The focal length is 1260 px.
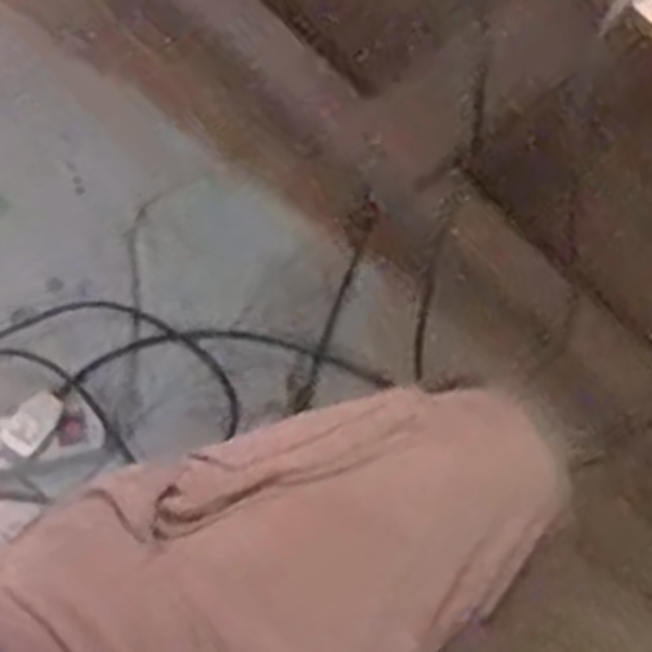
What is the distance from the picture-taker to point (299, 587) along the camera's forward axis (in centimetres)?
63.3

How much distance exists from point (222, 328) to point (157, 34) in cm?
32.9

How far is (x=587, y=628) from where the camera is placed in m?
1.142

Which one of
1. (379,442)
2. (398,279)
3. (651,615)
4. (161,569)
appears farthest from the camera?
(398,279)

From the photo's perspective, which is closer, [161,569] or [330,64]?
[161,569]

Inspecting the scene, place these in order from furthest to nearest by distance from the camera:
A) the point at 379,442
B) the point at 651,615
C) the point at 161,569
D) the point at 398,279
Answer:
1. the point at 398,279
2. the point at 651,615
3. the point at 379,442
4. the point at 161,569

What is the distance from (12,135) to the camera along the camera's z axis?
139.4 cm

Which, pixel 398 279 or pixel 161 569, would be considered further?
pixel 398 279

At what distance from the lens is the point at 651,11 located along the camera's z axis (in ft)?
1.978

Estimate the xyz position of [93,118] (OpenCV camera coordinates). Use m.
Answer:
(-0.252, -0.224, 1.375)

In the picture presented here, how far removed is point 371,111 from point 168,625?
0.799 meters

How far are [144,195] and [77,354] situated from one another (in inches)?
7.51

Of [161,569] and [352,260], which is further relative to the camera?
[352,260]

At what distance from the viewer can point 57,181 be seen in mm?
1350

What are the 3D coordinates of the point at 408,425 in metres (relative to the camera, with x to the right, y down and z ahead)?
(0.047, 0.057, 0.718)

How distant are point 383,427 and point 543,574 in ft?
1.613

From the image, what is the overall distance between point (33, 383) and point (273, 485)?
2.184ft

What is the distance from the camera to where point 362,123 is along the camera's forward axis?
4.299ft

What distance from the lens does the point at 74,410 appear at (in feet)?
4.041

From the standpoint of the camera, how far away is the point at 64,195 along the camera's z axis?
1346mm

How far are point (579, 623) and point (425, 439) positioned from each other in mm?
513

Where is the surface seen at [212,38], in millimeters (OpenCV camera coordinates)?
(-121, -308, 1357)

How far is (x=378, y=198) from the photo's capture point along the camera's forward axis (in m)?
1.308
